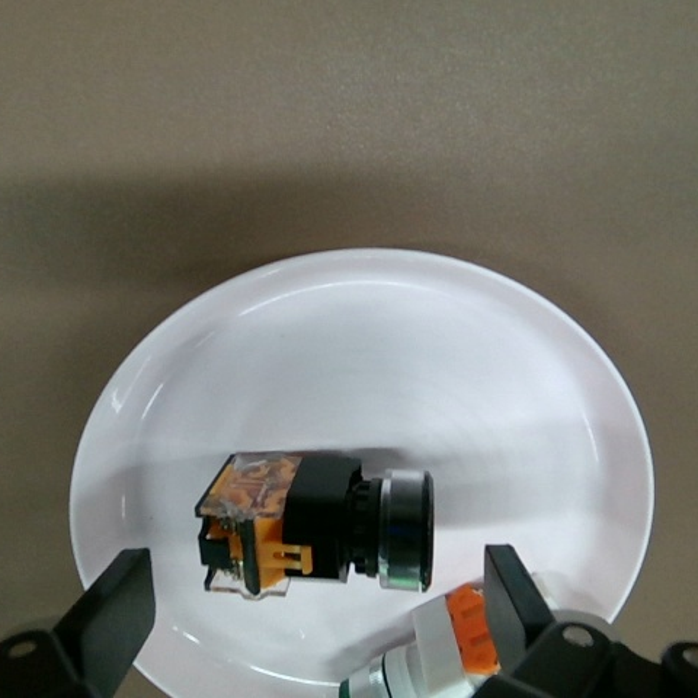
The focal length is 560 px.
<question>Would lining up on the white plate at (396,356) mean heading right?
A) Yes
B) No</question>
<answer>A) Yes</answer>
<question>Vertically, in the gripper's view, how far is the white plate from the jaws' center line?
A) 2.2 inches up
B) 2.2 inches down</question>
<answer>A) 2.2 inches up</answer>
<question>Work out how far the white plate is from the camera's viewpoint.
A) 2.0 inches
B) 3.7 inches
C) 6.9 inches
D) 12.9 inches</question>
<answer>C) 6.9 inches</answer>
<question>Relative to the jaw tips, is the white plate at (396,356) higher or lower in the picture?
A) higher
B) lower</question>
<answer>A) higher</answer>
